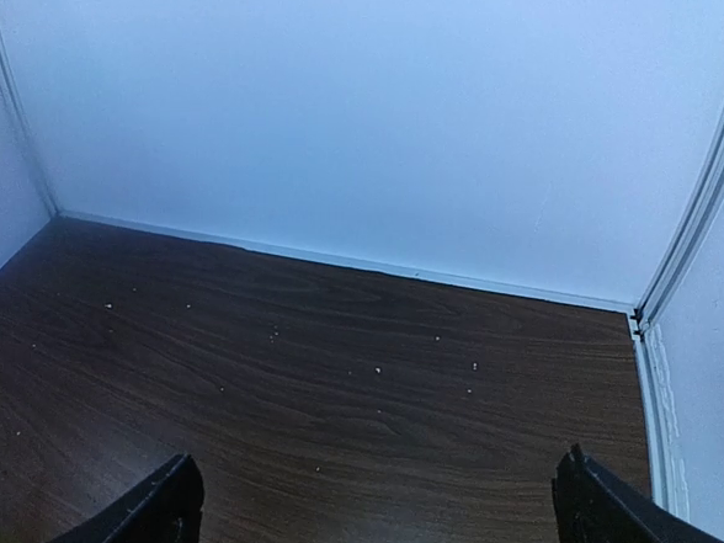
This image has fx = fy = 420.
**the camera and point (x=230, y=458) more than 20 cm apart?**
Yes.

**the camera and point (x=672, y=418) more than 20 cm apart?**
Yes.

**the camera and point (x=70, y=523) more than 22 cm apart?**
Yes.

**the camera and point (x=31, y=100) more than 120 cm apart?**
No.

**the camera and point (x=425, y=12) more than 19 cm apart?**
Yes.

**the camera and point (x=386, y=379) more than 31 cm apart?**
Yes.

